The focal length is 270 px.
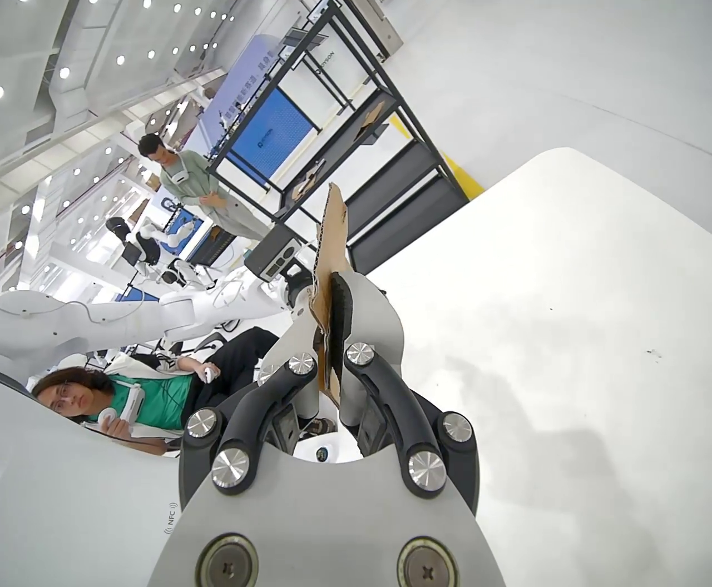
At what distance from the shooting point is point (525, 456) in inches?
11.47

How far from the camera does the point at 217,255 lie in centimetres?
318.1

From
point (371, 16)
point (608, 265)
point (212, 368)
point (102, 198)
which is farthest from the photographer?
point (102, 198)

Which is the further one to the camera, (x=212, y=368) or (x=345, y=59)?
(x=345, y=59)

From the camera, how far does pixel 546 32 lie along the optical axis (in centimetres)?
155.1

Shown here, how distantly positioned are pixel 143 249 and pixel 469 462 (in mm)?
3161

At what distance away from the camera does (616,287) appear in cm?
30.2

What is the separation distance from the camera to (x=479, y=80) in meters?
1.851

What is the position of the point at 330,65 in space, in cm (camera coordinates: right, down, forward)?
(-13.0, -260.9, 312.9)

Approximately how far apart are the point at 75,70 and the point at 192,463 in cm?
560.5

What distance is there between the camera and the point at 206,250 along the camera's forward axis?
120.67 inches

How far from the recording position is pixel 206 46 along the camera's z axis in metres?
4.853

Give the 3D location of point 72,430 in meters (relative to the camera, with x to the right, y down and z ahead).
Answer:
(-0.356, 0.201, 0.325)

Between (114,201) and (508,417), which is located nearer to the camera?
(508,417)

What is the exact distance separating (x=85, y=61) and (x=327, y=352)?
5.631 metres

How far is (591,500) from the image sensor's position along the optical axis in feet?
0.757

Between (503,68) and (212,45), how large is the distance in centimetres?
565.3

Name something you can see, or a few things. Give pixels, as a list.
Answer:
- brown corrugated cardboard carton (334, 221)
